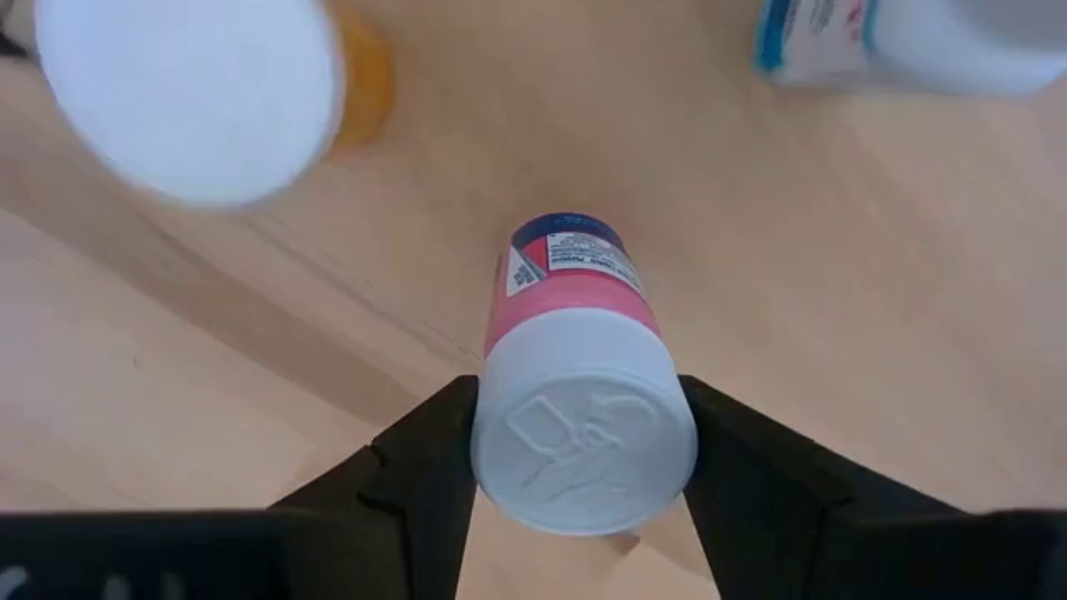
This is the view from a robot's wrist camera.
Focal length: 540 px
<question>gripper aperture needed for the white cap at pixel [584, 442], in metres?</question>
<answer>Somewhere near 0.035 metres.</answer>
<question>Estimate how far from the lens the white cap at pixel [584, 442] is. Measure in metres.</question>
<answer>I'd say 0.088 metres.</answer>
